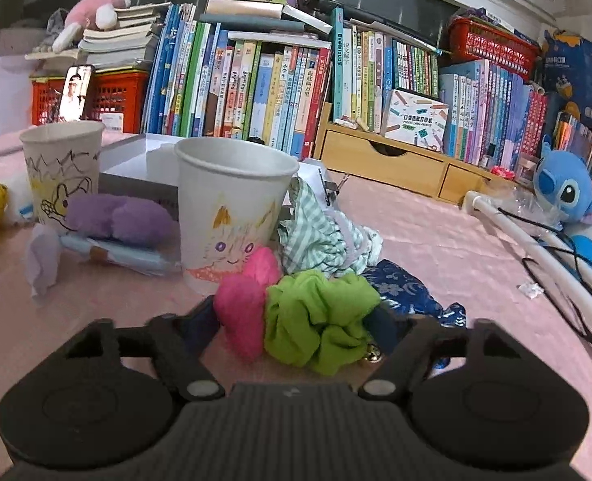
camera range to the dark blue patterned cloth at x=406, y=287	184 millimeters.
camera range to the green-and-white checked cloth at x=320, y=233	191 millimeters.
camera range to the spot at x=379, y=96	543 millimeters.
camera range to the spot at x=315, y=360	131 millimeters.
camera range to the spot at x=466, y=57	480 millimeters.
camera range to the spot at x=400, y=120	505 millimeters.
